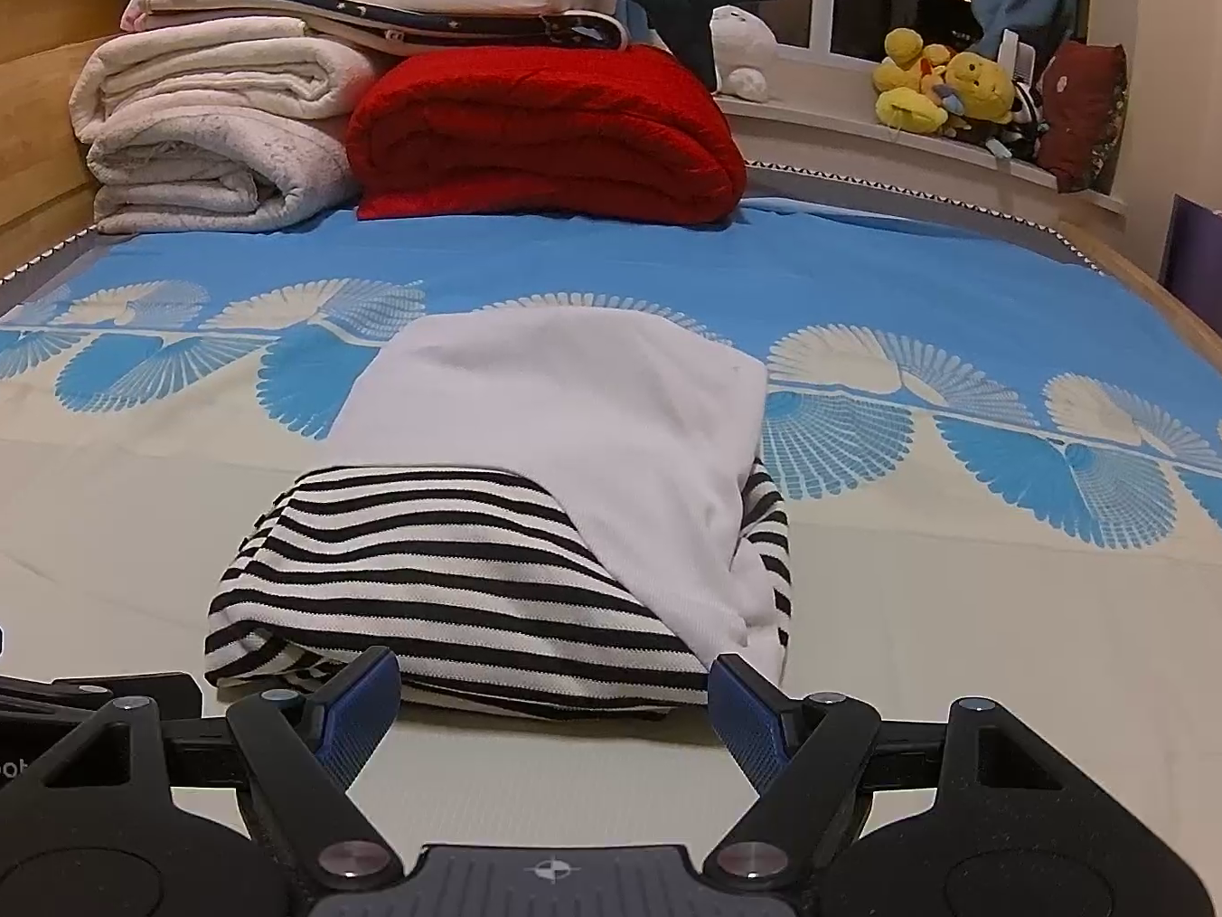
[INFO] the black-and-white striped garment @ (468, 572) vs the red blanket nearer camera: The black-and-white striped garment
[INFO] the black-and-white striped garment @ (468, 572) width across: 5 in
